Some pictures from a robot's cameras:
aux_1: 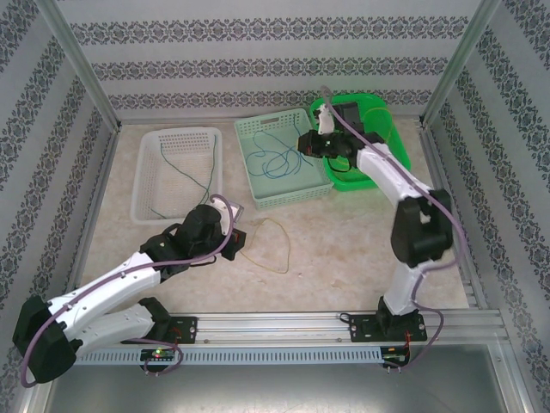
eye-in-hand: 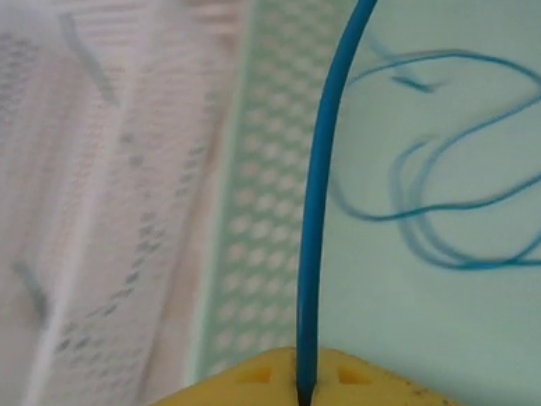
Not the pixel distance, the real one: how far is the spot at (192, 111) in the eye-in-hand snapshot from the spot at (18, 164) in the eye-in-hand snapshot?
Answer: About 0.222m
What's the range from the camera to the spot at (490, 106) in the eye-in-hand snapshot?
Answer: About 0.278m
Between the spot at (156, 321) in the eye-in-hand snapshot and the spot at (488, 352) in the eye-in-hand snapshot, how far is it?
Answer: About 0.238m
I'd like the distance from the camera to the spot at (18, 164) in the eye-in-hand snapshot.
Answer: About 0.515m
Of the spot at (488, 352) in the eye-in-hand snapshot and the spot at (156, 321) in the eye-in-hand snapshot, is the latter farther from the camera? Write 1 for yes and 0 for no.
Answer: 1
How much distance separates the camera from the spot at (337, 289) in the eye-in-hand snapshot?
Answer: About 0.318m
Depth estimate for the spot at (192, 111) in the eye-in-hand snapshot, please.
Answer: About 0.384m
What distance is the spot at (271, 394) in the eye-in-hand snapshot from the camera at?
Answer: About 0.076m
